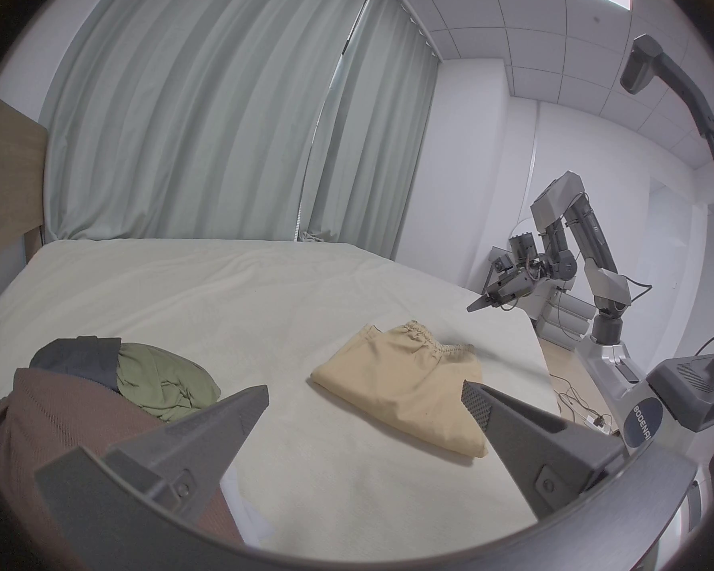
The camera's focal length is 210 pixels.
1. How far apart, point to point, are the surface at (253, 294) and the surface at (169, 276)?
~0.253 meters.
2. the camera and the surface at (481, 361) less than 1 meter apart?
Yes.
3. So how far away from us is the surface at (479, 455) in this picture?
~0.186 meters.
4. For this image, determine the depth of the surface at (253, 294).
~0.487 meters.
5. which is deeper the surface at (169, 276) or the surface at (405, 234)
The surface at (405, 234).
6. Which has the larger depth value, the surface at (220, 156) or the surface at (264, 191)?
The surface at (264, 191).
